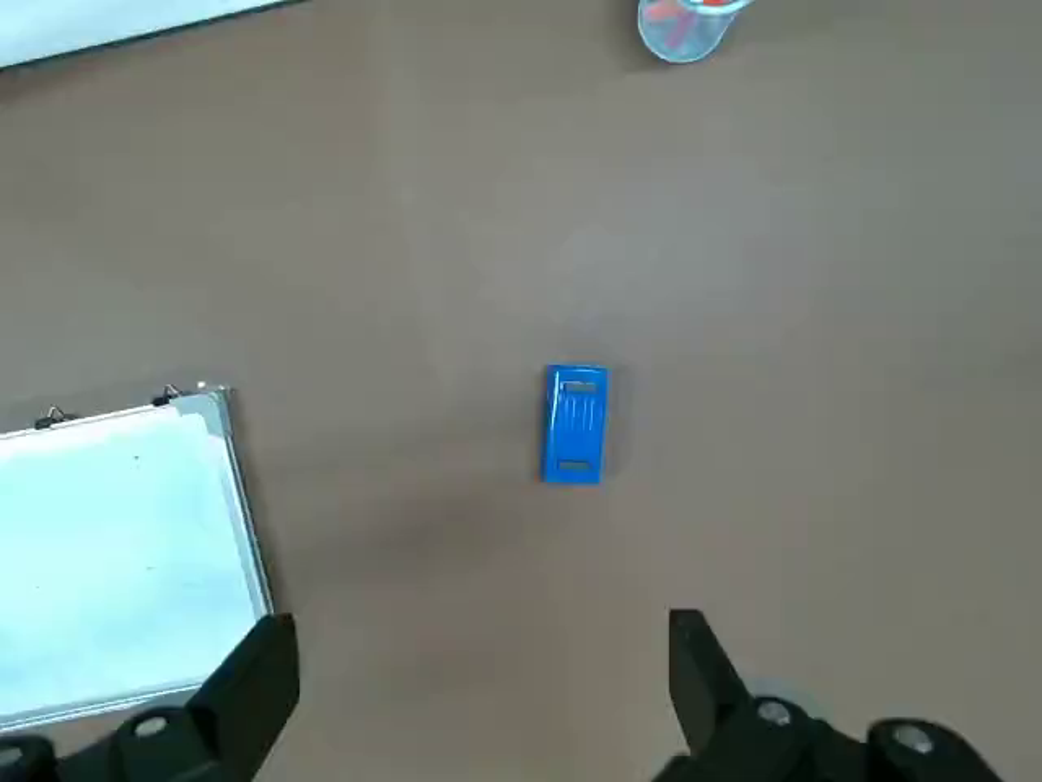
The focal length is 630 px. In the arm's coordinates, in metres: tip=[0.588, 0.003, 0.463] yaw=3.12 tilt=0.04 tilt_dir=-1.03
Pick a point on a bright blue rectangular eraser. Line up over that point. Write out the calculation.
Bright blue rectangular eraser: at (577, 390)
Spot straight below the gripper: (527, 413)
Error right in the picture: about 0.045 m
Error up in the picture: about 0.026 m
Picture right, in the arm's axes = (cos(yaw), sin(yaw)) = (cos(3.12), sin(3.12)) = (-1.000, 0.022)
Picture up, in the arm's axes = (-sin(yaw), cos(yaw)) = (-0.022, -1.000)
Move = error right * picture right + error up * picture up = 0.045 * (-1.000, 0.022) + 0.026 * (-0.022, -1.000) = (-0.046, -0.025) m
Goal = tip + move = (0.588, 0.003) + (-0.046, -0.025) = (0.542, -0.022) m
Distance to move = sqrt((-0.046)^2 + (-0.025)^2) = 0.052 m
Lined up to begin with (within 0.02 m)? 0.052 >= 0.02, so no
